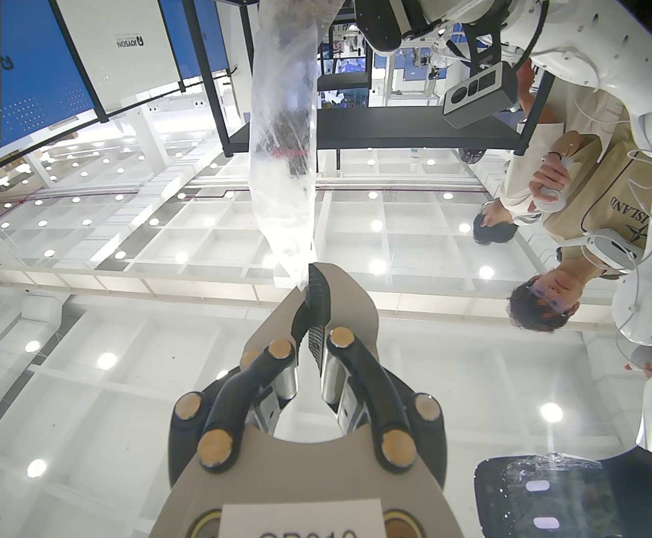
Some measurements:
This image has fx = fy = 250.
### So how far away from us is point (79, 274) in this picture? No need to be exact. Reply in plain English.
Depth: 4.4 meters.

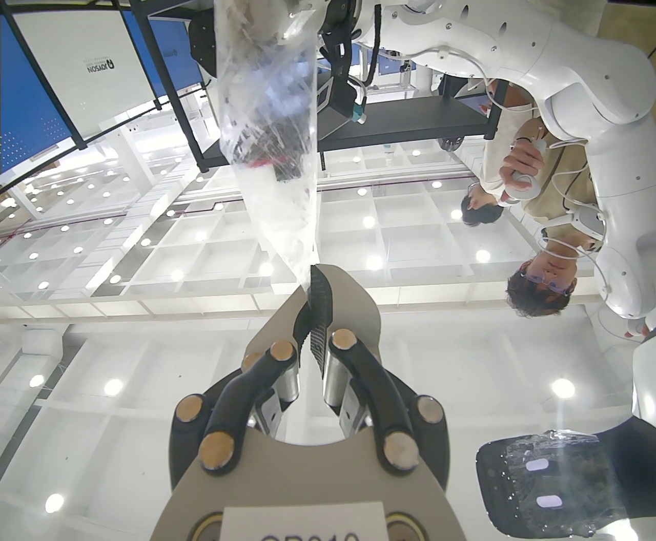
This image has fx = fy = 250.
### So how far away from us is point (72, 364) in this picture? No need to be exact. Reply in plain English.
Depth: 4.4 meters.

